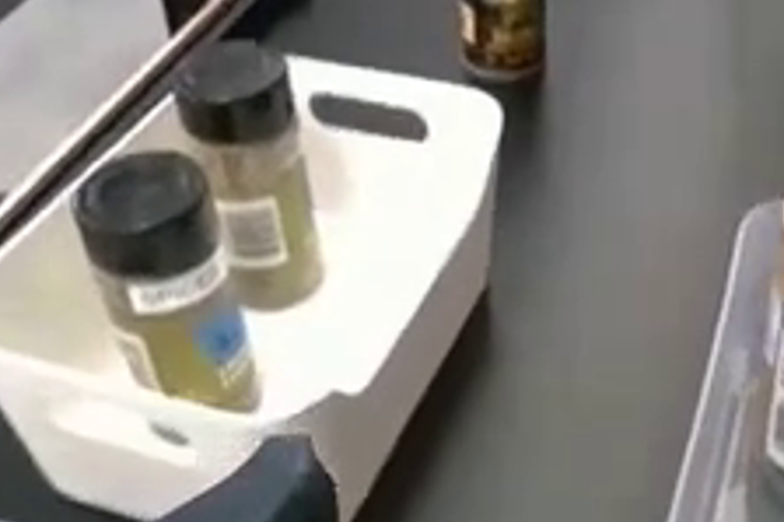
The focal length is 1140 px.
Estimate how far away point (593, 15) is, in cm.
71.3
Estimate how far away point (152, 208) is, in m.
0.375
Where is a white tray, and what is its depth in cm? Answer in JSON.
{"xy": [134, 450], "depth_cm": 37.5}
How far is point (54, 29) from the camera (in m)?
2.535
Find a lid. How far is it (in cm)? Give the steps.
Position in the image: (141, 204)
Edge pixels: (82, 232), (207, 201)
Span in pixels = sqrt((207 - 82)**2 + (232 - 201)**2) = 129 px
Actual span ~ 4.1 cm
Depth = focal length * actual span / span in pixels = 1140 * 4.1 / 129 = 36.2 cm
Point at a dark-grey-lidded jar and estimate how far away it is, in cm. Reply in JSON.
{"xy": [236, 96], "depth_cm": 43.0}
